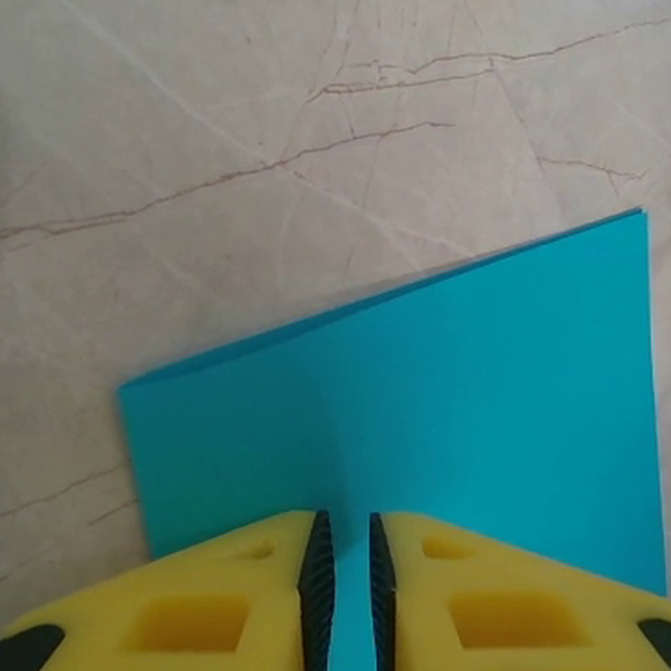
jaw tip to the paper located at (461,384) distance	0.028 meters
